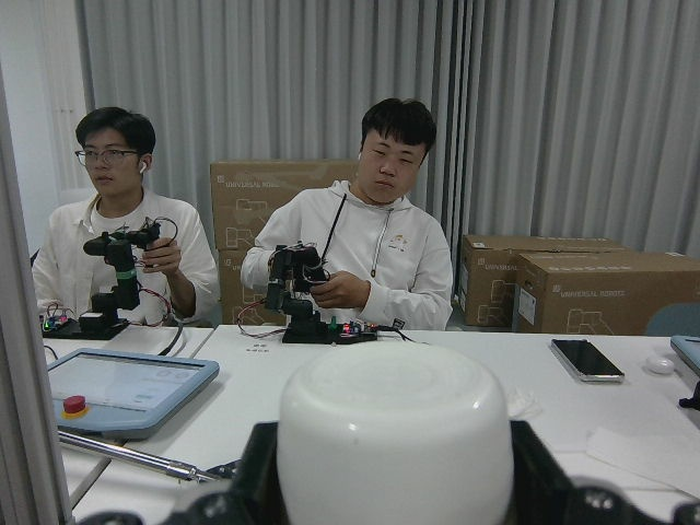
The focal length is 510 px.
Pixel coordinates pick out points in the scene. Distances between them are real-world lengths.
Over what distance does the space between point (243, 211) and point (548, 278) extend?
1.662 m

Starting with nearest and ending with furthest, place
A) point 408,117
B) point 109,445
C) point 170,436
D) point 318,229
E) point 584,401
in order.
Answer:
point 109,445 < point 170,436 < point 584,401 < point 408,117 < point 318,229

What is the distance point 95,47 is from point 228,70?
2.721 ft

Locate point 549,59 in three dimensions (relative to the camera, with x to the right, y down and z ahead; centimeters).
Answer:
(120.6, -124.1, 310.4)

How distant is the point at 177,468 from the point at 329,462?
597 mm

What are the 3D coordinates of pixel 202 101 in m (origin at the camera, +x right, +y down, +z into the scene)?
(-0.935, -1.010, 3.184)

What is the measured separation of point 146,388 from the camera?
80.9 cm

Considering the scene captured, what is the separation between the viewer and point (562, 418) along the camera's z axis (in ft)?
2.610

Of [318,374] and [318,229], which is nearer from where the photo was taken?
[318,374]

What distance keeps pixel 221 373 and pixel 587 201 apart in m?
3.002

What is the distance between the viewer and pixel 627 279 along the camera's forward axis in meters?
2.532

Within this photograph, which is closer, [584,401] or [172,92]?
[584,401]

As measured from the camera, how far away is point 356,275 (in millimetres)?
1384

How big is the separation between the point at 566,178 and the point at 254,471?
3483mm

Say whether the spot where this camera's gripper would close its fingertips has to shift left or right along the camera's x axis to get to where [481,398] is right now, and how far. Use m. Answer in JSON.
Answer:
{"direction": "right", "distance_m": 0.020}

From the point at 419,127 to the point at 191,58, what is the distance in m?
2.325

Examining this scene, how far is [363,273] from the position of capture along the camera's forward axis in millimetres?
1385

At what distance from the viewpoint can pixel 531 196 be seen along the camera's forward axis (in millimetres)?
3299

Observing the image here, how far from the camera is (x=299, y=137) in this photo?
323.4 centimetres

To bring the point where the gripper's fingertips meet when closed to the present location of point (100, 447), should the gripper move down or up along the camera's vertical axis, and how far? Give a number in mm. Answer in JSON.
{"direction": "down", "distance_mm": 187}

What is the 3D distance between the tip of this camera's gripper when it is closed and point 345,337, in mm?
908

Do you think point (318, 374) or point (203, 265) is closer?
point (318, 374)

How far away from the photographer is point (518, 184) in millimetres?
3285

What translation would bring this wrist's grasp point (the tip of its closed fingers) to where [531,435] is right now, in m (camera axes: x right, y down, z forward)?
(0.037, -0.010, -0.020)

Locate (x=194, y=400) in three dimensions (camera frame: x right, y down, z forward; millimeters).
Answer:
(-260, 227, 836)

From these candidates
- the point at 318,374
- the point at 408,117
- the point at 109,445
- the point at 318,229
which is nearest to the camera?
the point at 318,374

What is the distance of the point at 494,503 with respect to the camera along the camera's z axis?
121 mm
